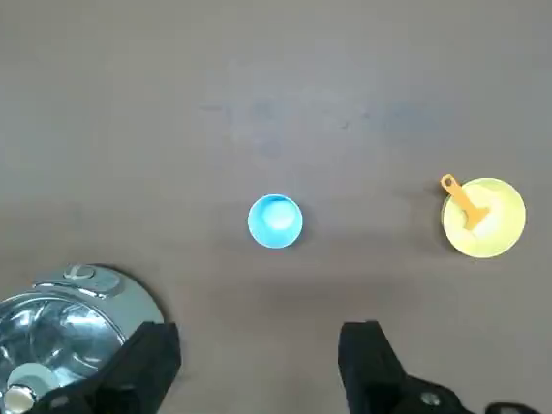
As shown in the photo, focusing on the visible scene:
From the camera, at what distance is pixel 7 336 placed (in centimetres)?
51.4

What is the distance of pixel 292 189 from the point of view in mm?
602

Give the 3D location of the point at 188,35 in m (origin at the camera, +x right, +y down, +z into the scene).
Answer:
(-0.136, -0.268, 0.589)

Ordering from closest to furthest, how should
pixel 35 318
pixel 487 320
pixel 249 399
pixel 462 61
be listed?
pixel 35 318
pixel 462 61
pixel 487 320
pixel 249 399

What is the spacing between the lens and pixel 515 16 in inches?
21.59

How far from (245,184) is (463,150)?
0.346 metres

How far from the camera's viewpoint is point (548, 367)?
1.968 feet

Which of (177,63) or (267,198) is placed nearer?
(267,198)

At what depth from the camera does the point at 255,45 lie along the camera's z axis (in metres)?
0.583

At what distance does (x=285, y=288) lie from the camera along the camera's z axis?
62.2 cm

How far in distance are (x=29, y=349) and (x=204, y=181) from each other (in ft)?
1.108

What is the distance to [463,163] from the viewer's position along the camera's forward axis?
57.6cm

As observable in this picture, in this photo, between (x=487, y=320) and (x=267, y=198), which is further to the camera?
(x=487, y=320)

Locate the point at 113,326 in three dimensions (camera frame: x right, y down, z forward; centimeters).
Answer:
(-21.9, 16.2, 50.9)

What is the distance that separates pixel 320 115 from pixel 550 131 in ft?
1.163

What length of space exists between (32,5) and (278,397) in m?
0.759

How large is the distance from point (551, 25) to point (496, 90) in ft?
0.389

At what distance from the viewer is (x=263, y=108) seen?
592 mm

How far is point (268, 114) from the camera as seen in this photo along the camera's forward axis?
1.943ft

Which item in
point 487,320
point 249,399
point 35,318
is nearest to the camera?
point 35,318

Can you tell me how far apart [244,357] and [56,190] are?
42.5 cm

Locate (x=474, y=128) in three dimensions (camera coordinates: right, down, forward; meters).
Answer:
(0.306, -0.122, 0.569)
